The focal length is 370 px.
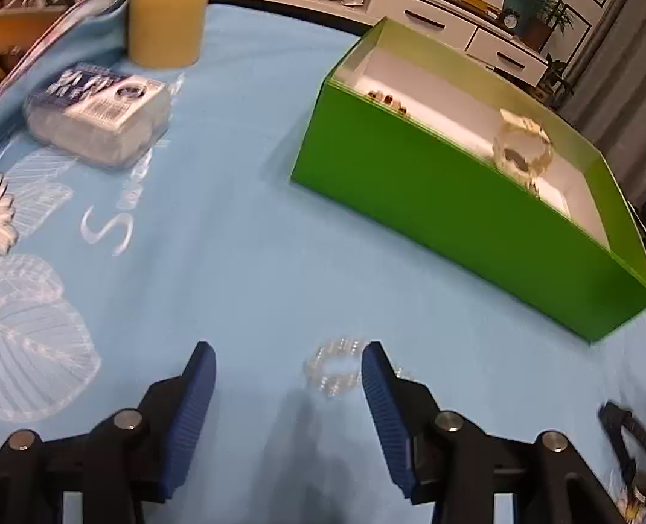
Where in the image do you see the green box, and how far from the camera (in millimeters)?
[444, 193], 194 millimeters

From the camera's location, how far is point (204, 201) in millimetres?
195

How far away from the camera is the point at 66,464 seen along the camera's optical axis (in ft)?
0.189

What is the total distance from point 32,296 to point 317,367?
5.42 inches

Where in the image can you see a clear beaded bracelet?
(337, 374)

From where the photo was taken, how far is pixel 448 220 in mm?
207

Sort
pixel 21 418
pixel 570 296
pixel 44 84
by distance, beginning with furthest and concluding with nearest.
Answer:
pixel 570 296 → pixel 44 84 → pixel 21 418

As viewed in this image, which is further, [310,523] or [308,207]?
[308,207]

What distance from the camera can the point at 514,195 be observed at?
0.179 meters

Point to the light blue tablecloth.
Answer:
(227, 247)

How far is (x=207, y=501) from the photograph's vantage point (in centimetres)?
11.5

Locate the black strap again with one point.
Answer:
[631, 446]

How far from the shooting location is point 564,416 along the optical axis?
19.2cm

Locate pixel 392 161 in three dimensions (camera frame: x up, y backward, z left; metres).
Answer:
(0.053, -0.191, -0.038)

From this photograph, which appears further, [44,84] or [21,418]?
[44,84]

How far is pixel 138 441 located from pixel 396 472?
60 millimetres

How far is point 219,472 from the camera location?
4.88 inches

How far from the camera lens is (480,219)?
19.8cm

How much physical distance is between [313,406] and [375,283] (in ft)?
0.254

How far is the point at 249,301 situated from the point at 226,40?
29.0cm

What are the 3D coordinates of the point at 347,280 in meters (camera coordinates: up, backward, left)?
(-0.010, -0.196, -0.013)
